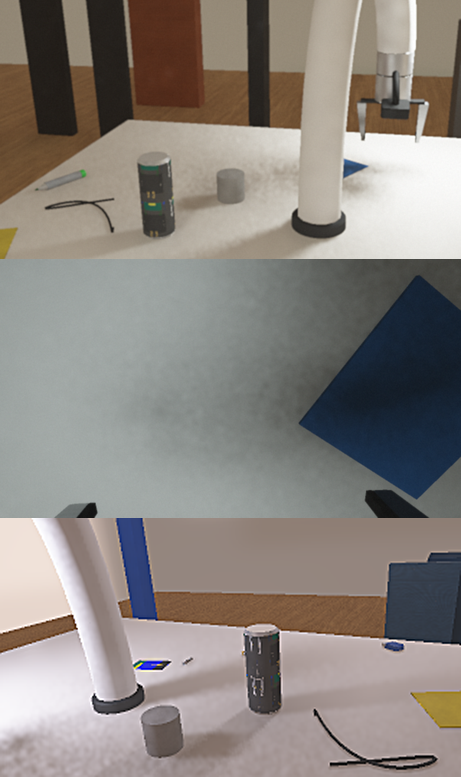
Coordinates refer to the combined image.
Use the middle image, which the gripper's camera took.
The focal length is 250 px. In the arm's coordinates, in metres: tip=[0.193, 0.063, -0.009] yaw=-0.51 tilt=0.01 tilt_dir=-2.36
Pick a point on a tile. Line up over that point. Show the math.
Tile: at (399, 393)
Spot straight below the gripper: (229, 433)
Gap right in the picture ≈ 0.095 m
Gap up in the picture ≈ 0.021 m
Picture right, in the arm's axes = (cos(yaw), sin(yaw)) = (cos(-0.51), sin(-0.51)) = (0.873, -0.488)
Picture up, in the arm's axes = (-sin(yaw), cos(yaw)) = (0.488, 0.873)
Move = gap right · picture right + gap up · picture up = 0.095 · (0.873, -0.488) + 0.021 · (0.488, 0.873) = (0.093, -0.028) m
New position = tip + move = (0.193, 0.063) + (0.093, -0.028) = (0.286, 0.035) m
Distance to move = √(0.093² + (-0.028)²) = 0.097 m
Lined up to begin with (within 0.02 m)? 0.097 ≥ 0.02, so no
